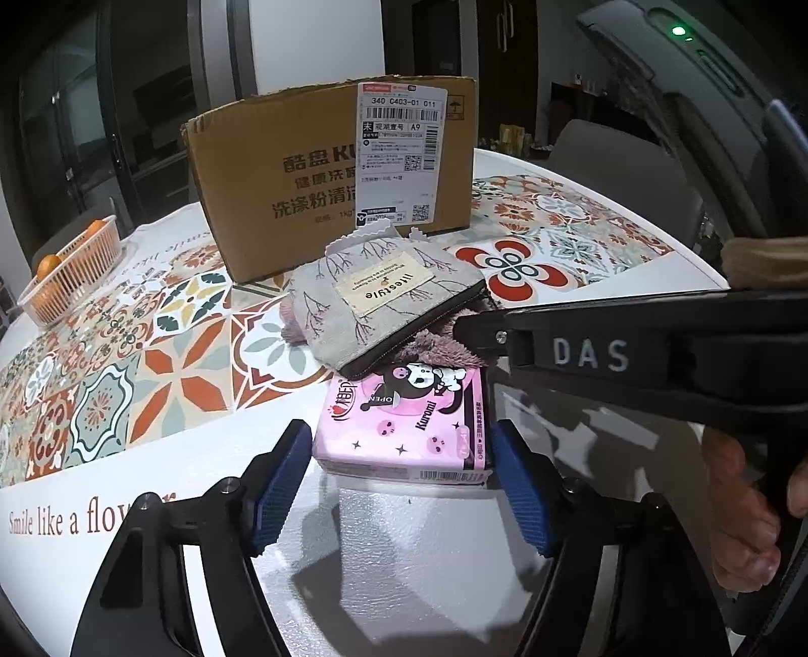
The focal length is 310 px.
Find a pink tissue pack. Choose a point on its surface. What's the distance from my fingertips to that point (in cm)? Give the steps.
Where the fingertips would meet: at (399, 424), depth ≈ 13.1 cm
Pink tissue pack: at (413, 420), depth ≈ 12.1 cm
Ahead = object depth − fingertip depth = 12.1 − 13.1 = -1.0 cm
Right of the fingertips ≈ 0.6 cm
Down from the fingertips ≈ -0.4 cm
Total distance = √(ahead² + right² + down²) = √((-1.0)² + 0.6² + (-0.4)²) = 1.2 cm
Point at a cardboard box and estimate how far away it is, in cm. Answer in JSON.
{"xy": [267, 158], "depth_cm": 18.2}
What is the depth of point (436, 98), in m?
0.190
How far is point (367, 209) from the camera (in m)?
0.243
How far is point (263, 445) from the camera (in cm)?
14.3
